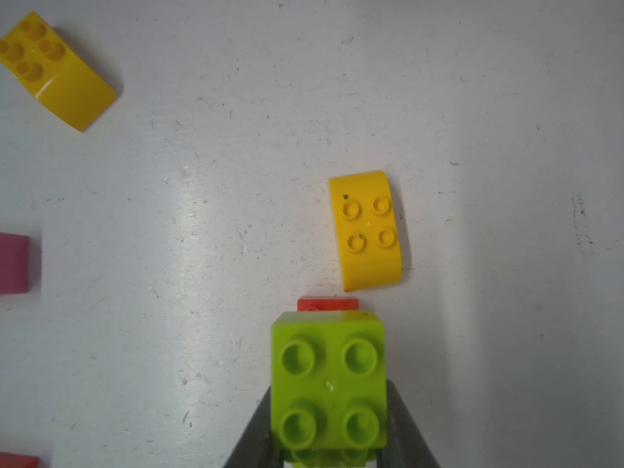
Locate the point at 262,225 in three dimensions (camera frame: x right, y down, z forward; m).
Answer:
(-0.030, -0.004, 0.159)

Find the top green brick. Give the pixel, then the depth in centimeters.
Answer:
(327, 356), 7.2 centimeters

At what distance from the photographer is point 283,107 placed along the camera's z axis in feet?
0.557

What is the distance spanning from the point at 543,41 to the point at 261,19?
192 millimetres

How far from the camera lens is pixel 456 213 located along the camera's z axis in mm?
165

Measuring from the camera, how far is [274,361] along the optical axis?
0.071m

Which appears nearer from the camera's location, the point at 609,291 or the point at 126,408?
the point at 126,408

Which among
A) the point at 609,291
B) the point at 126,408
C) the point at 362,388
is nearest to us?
the point at 362,388

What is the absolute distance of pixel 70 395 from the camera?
5.56 inches

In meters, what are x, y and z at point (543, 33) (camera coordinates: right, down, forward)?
(0.158, -0.128, 0.187)

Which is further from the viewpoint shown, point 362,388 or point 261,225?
point 261,225

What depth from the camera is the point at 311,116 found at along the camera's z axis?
17.0cm

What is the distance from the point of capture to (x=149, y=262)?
0.503ft

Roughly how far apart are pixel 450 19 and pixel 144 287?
0.256m

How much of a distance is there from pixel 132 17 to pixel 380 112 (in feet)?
0.574

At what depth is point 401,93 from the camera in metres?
0.175

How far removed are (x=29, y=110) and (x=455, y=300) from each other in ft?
0.938

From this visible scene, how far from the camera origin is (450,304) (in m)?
0.156
